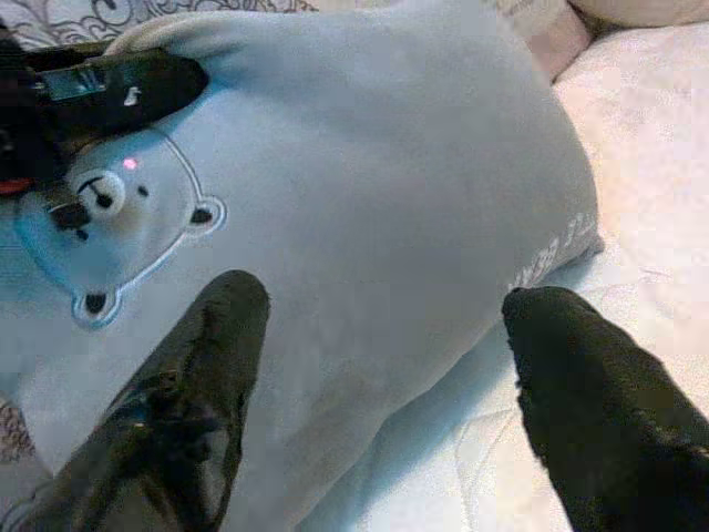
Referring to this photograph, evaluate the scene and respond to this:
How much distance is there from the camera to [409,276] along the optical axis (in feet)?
0.761

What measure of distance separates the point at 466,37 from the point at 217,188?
17.3cm

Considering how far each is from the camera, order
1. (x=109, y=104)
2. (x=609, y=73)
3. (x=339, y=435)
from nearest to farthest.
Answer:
(x=109, y=104), (x=339, y=435), (x=609, y=73)

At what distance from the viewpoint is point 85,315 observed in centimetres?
18.3

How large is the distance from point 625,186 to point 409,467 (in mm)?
362

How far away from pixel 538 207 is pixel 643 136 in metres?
0.353

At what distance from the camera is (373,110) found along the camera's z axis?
224mm

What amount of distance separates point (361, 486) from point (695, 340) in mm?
232

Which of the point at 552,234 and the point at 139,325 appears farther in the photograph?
the point at 552,234

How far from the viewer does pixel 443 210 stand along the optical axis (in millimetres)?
239

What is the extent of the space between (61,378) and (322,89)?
0.565ft

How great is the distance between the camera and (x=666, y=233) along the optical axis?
379 mm

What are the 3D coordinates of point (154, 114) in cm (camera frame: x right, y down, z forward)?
(-8.7, -6.5, 19.6)

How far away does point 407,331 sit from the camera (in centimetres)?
23.5

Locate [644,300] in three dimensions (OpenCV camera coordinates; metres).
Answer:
(0.212, 0.028, 0.326)

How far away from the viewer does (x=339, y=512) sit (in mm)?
257

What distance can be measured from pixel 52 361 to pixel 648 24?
1065 mm

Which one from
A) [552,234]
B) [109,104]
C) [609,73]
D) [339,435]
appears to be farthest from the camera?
[609,73]

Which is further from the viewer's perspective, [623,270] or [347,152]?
[623,270]

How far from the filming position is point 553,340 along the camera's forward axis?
0.082 m

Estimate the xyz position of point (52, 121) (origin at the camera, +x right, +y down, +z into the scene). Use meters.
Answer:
(-0.113, -0.053, 0.168)

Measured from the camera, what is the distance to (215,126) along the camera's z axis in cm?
20.3

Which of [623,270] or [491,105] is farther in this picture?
[623,270]
